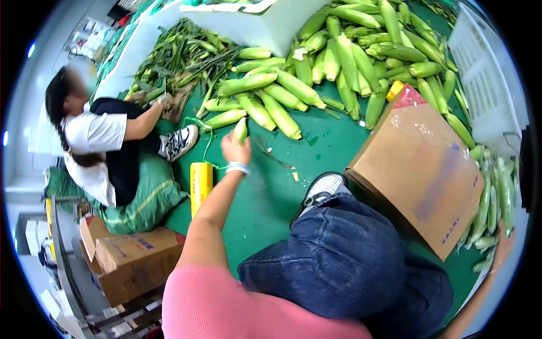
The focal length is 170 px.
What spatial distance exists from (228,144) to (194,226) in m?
0.30

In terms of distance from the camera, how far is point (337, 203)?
36.6cm

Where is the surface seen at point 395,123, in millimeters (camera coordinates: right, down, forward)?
(304, -111, 325)

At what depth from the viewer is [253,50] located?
62.0cm

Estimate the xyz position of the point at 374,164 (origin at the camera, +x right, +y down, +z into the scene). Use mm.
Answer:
(242, -11, 348)

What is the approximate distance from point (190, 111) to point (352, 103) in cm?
74.4

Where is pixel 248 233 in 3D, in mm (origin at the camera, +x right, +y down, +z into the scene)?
(-81, 253, 652)

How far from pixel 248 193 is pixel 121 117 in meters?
0.59

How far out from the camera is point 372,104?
0.49 m

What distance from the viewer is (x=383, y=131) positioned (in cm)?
33.9

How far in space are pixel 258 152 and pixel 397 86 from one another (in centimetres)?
58.3

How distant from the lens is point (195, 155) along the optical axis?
75.9 centimetres

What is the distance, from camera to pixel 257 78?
55.4cm

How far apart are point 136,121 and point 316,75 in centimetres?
69.0

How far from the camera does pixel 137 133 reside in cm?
50.6

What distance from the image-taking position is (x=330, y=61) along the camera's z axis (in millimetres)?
489

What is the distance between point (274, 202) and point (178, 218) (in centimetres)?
51.2

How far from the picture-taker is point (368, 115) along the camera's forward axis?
19.74 inches
